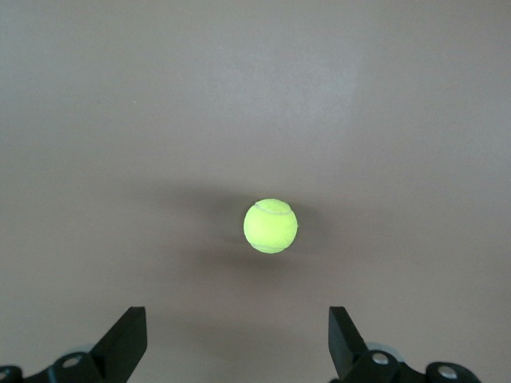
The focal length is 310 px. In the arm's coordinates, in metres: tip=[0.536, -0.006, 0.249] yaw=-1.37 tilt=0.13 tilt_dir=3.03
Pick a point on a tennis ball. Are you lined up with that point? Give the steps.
Tennis ball: at (270, 225)
Spot straight below the gripper: (256, 210)
Error right in the picture ≈ 0.016 m
Error up in the picture ≈ -0.016 m
Picture right, in the arm's axes = (cos(yaw), sin(yaw)) = (cos(-1.37), sin(-1.37)) = (0.199, -0.980)
Picture up, in the arm's axes = (-sin(yaw), cos(yaw)) = (0.980, 0.199)
Move = error right × picture right + error up × picture up = 0.016 × (0.199, -0.980) + (-0.016) × (0.980, 0.199) = (-0.012, -0.019) m
New position = tip + move = (0.536, -0.006) + (-0.012, -0.019) = (0.524, -0.025) m
Distance to move = √((-0.012)² + (-0.019)²) = 0.022 m
Lined up (within 0.02 m)? 0.022 ≥ 0.02, so no
